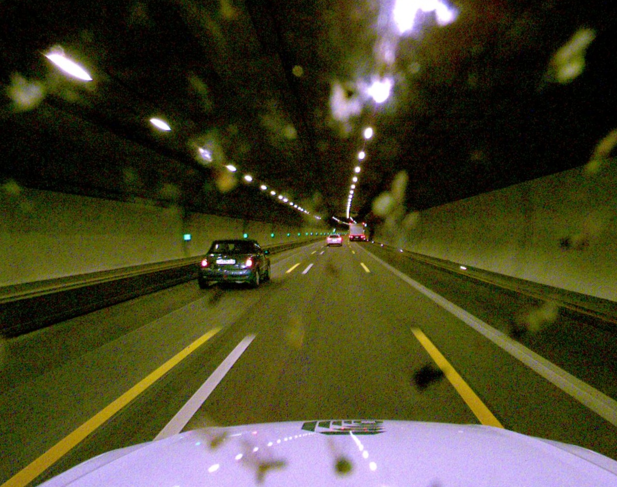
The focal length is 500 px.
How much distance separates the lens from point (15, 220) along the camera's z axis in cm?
1589

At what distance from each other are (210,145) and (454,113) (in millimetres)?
9792

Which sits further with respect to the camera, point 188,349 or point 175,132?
point 175,132

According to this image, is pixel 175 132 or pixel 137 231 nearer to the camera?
pixel 175 132

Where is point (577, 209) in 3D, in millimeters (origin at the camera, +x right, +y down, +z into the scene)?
(6644, -831, 11952)

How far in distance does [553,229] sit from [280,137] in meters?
10.7

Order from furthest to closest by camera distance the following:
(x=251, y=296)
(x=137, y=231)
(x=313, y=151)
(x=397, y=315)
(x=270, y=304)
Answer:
(x=137, y=231) > (x=313, y=151) > (x=251, y=296) > (x=270, y=304) > (x=397, y=315)

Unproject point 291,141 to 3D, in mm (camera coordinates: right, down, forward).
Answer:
(-654, -4127, 20520)

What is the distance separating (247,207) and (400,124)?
34501mm

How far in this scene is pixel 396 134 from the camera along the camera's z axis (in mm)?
18424

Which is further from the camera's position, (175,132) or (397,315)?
(175,132)

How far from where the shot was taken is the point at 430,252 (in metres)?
30.4

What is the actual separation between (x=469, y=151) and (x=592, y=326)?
11673 mm

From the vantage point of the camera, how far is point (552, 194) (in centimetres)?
1325

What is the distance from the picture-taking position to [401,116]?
15682mm

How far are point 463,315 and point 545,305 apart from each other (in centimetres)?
212

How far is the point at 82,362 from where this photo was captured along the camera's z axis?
20.9 feet

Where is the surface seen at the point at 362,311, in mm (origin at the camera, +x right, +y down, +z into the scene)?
(1071, 1286, 9642)

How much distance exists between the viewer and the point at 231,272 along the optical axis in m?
13.0

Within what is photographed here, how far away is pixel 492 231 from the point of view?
18.8 meters

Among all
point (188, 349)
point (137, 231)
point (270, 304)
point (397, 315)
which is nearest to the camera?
point (188, 349)

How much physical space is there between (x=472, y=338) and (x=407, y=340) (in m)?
0.95

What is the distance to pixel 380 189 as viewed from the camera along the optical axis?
40827 millimetres
